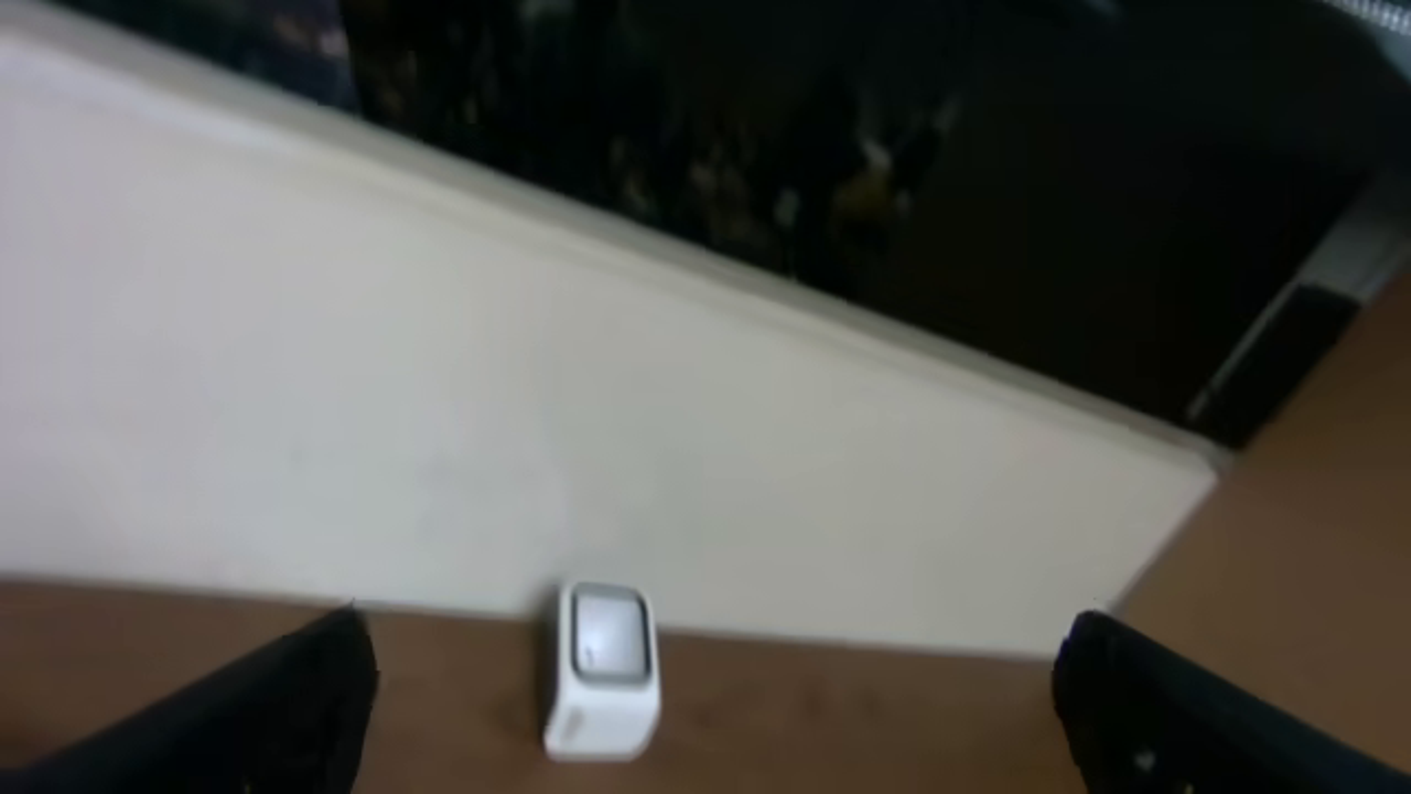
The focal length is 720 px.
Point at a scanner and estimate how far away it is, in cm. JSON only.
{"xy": [602, 660], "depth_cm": 57.1}
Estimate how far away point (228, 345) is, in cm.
45.7
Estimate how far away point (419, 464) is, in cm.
54.2
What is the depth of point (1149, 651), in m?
0.079
